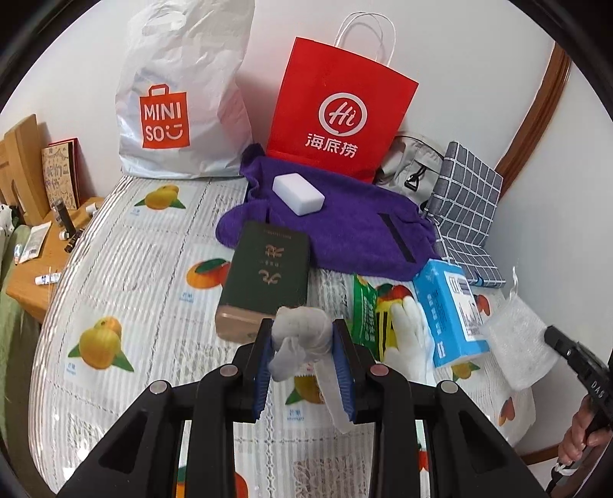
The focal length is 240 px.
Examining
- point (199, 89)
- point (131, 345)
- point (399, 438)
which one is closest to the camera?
point (399, 438)

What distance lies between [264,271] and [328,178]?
29.1 centimetres

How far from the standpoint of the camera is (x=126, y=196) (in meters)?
0.301

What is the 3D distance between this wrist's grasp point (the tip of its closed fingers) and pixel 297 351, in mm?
24

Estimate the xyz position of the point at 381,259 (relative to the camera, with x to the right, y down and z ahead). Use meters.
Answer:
(0.112, -0.009, 0.321)

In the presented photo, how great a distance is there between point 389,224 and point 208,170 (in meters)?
0.351

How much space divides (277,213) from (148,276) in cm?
21.3

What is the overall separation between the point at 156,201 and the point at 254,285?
0.802 feet

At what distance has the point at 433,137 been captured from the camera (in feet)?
1.595

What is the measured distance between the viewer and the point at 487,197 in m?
0.454

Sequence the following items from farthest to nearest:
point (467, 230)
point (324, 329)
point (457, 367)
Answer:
1. point (467, 230)
2. point (457, 367)
3. point (324, 329)

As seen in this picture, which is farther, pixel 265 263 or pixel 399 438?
pixel 265 263

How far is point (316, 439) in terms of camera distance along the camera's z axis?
0.626 ft

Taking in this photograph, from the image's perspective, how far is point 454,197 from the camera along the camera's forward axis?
1.352 ft

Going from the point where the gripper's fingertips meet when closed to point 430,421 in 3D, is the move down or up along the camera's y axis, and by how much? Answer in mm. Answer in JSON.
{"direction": "down", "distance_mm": 19}

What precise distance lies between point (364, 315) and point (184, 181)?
359 mm

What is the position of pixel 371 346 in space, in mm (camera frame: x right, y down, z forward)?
(78, 90, 249)

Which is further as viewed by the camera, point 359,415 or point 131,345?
point 131,345

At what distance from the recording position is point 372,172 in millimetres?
445

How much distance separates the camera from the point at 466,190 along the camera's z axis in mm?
410

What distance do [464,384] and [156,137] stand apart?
0.604m

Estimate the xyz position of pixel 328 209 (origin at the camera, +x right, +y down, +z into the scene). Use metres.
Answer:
(0.046, -0.101, 0.410)

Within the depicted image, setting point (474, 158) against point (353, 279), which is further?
point (474, 158)

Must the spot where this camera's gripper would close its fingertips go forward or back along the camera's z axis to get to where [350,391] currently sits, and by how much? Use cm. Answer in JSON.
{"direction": "back", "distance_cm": 6.0}

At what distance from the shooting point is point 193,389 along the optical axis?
7.1cm

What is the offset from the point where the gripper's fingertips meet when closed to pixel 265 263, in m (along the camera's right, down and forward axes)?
(-0.036, -0.037, 0.097)

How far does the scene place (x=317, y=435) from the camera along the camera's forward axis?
0.635 ft
